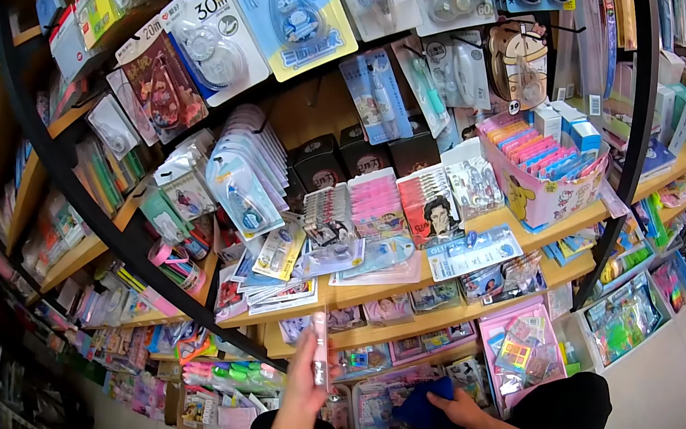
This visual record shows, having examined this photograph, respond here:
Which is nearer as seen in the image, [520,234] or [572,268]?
[520,234]

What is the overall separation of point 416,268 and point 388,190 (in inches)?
5.90

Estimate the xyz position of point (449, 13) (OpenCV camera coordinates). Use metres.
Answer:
(0.140, -0.281, 0.300)

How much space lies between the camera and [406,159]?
0.480 meters

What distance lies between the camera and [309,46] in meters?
0.288

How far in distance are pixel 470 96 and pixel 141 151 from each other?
2.223 ft

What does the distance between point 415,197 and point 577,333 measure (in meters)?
0.775

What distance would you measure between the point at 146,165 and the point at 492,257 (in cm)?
72.3

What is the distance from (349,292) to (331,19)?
1.377 feet

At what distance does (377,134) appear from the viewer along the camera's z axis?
1.499ft

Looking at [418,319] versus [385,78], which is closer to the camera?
[385,78]

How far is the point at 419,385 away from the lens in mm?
423

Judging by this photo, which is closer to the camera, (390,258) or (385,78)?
(385,78)

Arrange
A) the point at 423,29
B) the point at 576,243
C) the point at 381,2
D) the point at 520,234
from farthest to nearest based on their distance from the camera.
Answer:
the point at 576,243 > the point at 520,234 > the point at 423,29 > the point at 381,2

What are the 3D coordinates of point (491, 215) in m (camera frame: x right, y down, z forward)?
(0.270, 0.003, 0.467)

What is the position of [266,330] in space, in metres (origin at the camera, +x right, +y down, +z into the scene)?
(-0.227, 0.332, 0.751)

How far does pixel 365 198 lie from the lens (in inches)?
20.39

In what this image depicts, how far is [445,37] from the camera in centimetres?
36.4

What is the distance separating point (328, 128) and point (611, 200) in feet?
1.963

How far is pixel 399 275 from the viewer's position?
1.524ft

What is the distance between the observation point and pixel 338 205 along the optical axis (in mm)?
529

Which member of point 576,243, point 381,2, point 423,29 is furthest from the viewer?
point 576,243

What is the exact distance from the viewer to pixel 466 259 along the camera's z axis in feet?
1.404
